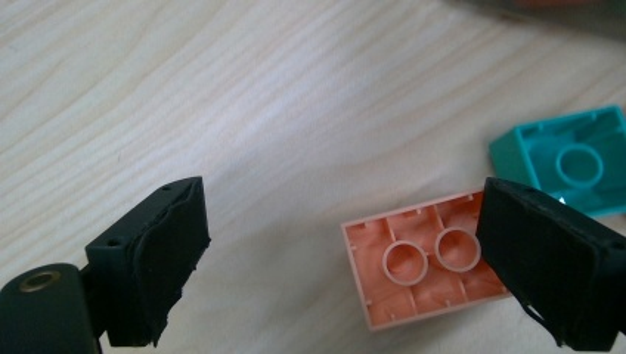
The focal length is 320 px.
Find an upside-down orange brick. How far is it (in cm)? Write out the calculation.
Location: (421, 269)
Endpoints: (354, 278), (478, 246)
Apparent size = sqrt((478 - 354)^2 + (278 - 246)^2) = 128 px
Physical size: about 3.9 cm
Distance = focal length * physical size / apparent size = 320 * 3.9 / 128 = 9.8 cm
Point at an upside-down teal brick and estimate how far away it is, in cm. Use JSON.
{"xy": [573, 158], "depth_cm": 9.9}
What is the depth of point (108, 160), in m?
0.134
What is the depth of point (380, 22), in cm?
13.5
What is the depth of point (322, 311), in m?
0.115
